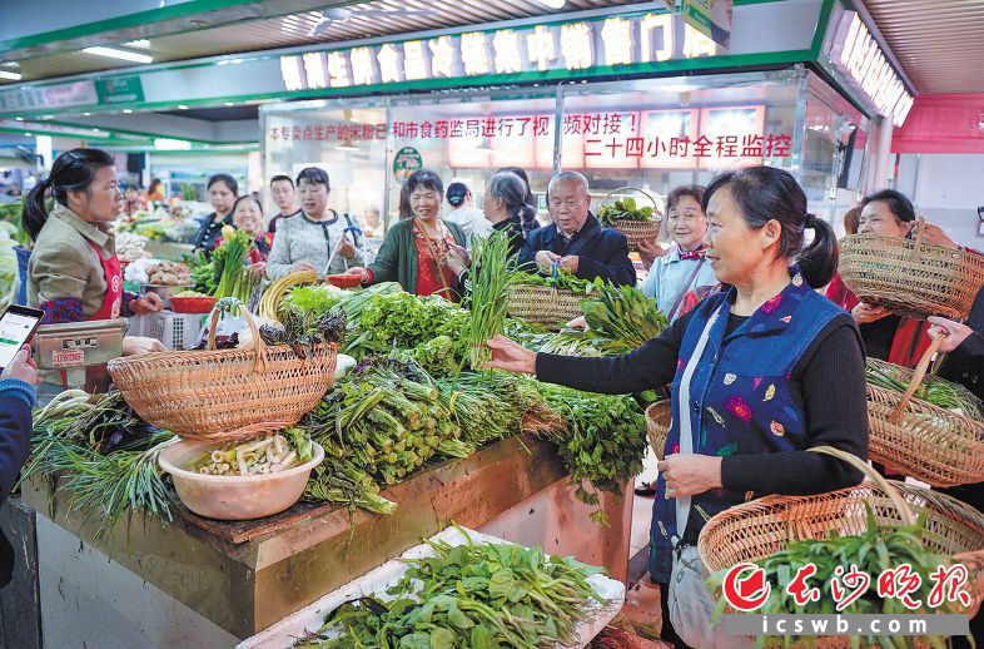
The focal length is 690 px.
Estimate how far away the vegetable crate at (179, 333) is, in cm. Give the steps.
Opposite edges: (145, 326), (202, 331)
Actual span ≈ 36.6 cm
Apparent span = sqrt((202 - 145)^2 + (331 - 326)^2) = 57 px
Depth = focal length * actual span / apparent span = 690 * 36.6 / 57 = 443.1 cm
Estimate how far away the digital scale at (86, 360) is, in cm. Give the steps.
Opposite edges: (33, 355), (121, 355)
Actual span ≈ 31.9 cm
Apparent span = 121 - 33 = 88 px
Depth = focal length * actual span / apparent span = 690 * 31.9 / 88 = 250.1 cm
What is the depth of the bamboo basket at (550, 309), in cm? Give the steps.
Opposite edges: (507, 299), (582, 313)
Actual span ≈ 37.7 cm
Apparent span = sqrt((582 - 507)^2 + (313 - 299)^2) = 76 px
Depth = focal length * actual span / apparent span = 690 * 37.7 / 76 = 342.3 cm
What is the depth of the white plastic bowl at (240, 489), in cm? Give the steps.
Opposite edges: (157, 458), (321, 462)
Actual span ≈ 39.8 cm
Apparent span = sqrt((321 - 157)^2 + (462 - 458)^2) = 164 px
Depth = focal length * actual span / apparent span = 690 * 39.8 / 164 = 167.5 cm
